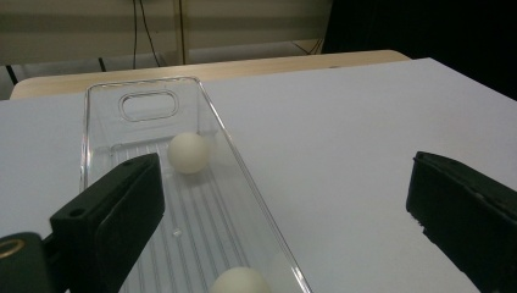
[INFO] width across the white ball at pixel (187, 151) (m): 0.037
